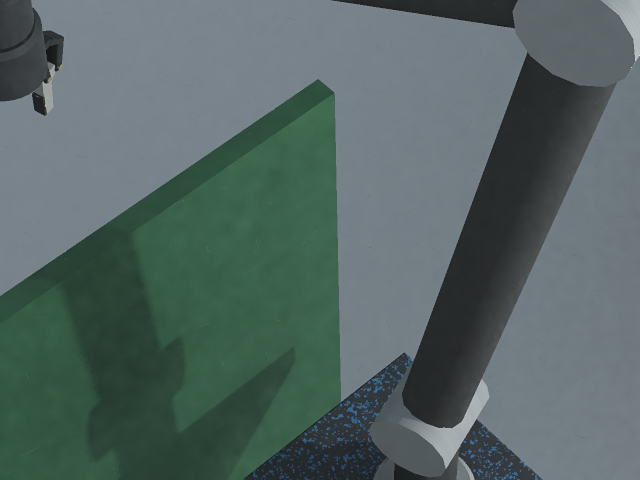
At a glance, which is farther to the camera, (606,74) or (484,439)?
(484,439)

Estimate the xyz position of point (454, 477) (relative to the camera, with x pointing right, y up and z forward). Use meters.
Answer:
(0.109, -0.192, 1.312)

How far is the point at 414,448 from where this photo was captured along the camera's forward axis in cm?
122.6

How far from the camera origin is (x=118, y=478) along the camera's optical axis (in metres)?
1.469

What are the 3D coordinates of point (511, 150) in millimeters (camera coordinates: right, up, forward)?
(108, 50, 916)

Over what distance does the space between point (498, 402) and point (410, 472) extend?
0.956 m

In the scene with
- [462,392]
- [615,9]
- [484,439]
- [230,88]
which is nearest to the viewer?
[615,9]

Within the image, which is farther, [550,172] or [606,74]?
[550,172]

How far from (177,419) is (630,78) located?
4.317 ft

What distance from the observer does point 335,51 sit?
8.552 ft

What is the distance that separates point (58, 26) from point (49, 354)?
1476 mm

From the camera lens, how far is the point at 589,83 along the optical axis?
2.690 ft

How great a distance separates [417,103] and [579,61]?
5.684ft

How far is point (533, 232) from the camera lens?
97.5cm

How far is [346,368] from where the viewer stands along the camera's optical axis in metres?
2.263

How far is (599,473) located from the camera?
2160mm

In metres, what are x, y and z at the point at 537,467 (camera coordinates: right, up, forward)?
(0.290, -0.303, 2.167)

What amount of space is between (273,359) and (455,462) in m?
0.296

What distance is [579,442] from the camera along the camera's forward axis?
7.178 ft

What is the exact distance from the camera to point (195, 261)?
52.06 inches

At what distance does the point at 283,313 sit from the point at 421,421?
307 mm

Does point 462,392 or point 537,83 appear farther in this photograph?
point 462,392

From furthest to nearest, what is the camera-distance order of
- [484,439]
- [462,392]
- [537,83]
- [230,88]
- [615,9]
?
[230,88] → [484,439] → [462,392] → [537,83] → [615,9]
